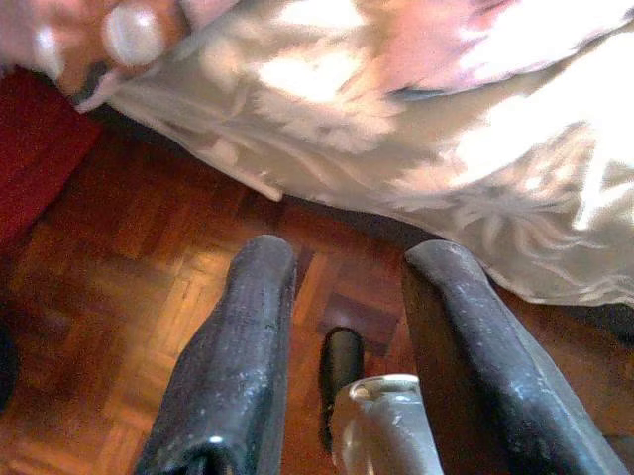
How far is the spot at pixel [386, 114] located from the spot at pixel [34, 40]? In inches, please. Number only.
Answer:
9.4
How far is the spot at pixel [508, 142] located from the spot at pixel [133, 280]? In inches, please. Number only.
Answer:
25.3
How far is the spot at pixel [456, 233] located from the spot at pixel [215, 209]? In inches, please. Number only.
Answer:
18.2
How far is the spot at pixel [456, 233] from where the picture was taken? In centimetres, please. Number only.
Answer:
37.8
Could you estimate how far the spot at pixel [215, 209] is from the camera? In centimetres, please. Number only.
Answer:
71.5
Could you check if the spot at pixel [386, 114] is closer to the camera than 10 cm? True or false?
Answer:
false
